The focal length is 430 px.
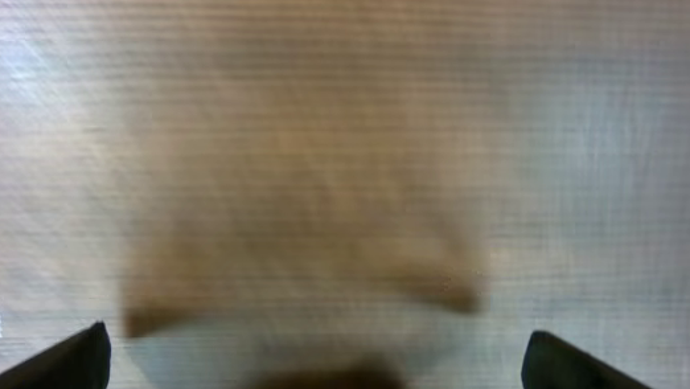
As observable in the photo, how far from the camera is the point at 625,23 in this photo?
0.093 metres

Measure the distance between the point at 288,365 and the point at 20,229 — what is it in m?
0.070

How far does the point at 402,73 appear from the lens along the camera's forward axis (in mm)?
90

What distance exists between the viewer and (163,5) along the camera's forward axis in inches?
3.19

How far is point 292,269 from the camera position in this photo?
0.100 metres

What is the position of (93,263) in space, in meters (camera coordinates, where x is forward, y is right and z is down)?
(0.094, -0.058, 0.016)

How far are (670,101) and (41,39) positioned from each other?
0.134 meters

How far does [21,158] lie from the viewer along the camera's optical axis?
0.281 feet

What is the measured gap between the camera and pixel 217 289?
3.90 inches

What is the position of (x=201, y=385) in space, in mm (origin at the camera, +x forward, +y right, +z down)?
(106, -36, 48)

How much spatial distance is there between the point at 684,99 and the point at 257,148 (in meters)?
0.095

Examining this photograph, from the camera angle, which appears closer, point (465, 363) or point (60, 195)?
point (60, 195)

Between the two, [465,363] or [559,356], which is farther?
[465,363]

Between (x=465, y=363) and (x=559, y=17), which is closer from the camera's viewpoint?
(x=559, y=17)

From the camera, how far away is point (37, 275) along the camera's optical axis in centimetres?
9.3

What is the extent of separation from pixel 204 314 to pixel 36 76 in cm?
6.3

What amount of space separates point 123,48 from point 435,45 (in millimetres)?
63

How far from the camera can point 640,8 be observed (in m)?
0.093

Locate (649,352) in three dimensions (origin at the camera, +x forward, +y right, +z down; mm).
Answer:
(118, 80, 42)

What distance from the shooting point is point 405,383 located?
4.43 inches

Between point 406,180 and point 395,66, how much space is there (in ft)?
0.081
